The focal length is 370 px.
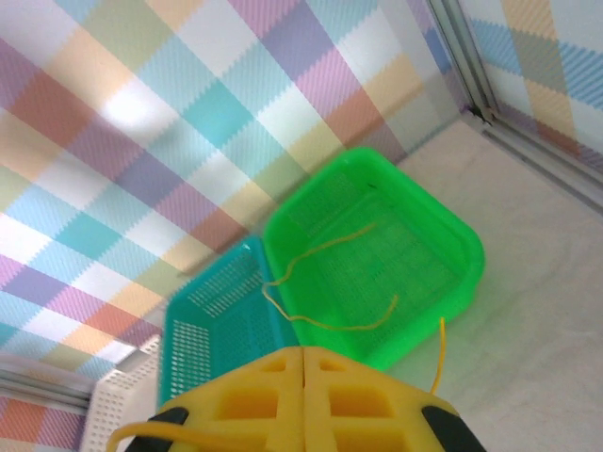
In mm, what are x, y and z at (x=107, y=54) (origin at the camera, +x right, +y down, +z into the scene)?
(-274, -251, 532)

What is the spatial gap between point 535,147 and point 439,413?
651 millimetres

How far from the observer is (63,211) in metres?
0.664

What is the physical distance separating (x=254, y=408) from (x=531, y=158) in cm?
63.6

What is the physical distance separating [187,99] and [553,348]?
605 mm

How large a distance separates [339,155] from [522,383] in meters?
0.449

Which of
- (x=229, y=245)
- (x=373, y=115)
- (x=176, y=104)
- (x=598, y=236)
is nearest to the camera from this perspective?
(x=598, y=236)

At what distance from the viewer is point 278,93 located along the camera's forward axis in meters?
0.623

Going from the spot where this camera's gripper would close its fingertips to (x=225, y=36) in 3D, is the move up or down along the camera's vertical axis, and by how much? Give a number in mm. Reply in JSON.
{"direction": "up", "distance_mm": 322}

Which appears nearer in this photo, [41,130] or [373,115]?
[41,130]

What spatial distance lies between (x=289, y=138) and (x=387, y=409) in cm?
64.3

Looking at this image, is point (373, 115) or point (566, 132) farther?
point (373, 115)

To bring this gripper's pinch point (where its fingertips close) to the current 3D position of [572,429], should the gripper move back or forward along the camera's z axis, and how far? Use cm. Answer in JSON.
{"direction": "forward", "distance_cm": 27.3}

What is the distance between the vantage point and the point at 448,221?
46.7cm

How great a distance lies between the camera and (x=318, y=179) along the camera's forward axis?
2.272 feet

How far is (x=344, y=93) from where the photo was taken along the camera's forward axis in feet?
2.131

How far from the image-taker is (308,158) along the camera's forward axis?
71.1 centimetres

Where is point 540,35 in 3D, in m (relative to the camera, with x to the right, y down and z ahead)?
(0.303, -0.239, 0.456)

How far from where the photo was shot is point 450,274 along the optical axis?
1.736 feet

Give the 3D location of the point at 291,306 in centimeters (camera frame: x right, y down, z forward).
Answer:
(-0.8, 11.9, 55.7)

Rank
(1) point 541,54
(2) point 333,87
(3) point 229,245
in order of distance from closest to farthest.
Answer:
(1) point 541,54
(2) point 333,87
(3) point 229,245

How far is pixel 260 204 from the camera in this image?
2.462 feet

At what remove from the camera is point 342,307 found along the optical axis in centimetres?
61.6

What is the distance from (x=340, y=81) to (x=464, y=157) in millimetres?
251

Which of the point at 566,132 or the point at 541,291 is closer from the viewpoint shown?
the point at 541,291

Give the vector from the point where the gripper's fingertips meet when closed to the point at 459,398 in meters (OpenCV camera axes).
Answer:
(0.193, 0.171, 0.347)

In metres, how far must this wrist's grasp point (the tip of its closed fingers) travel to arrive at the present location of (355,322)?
0.513
